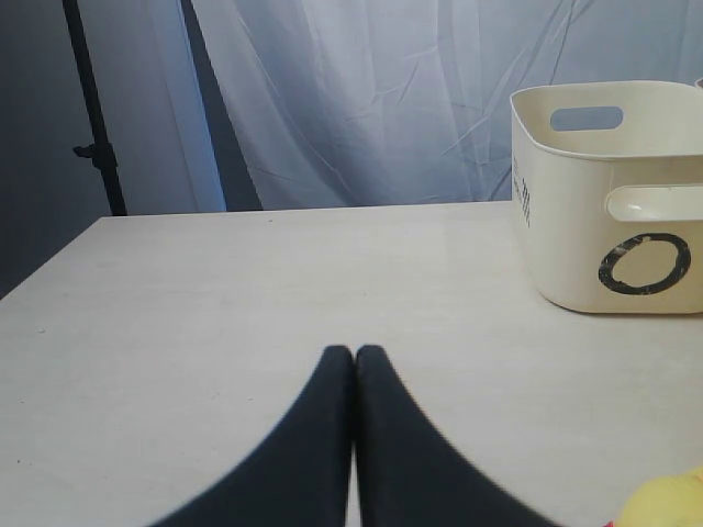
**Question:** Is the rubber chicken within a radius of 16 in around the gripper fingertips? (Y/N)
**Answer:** Y

